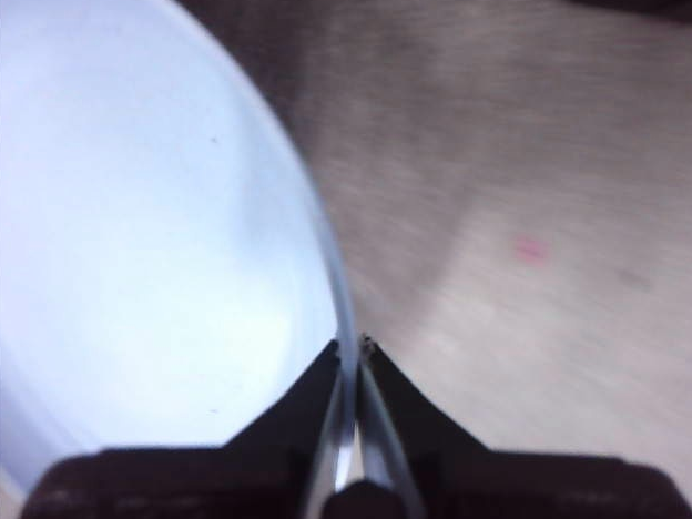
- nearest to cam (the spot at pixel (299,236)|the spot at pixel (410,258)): the spot at pixel (299,236)
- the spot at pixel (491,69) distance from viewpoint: 6 inches
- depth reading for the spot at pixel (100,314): 7 inches
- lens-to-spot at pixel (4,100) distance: 6 inches
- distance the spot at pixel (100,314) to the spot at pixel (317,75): 5 inches
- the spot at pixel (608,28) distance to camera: 6 inches
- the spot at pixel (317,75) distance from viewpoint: 7 inches
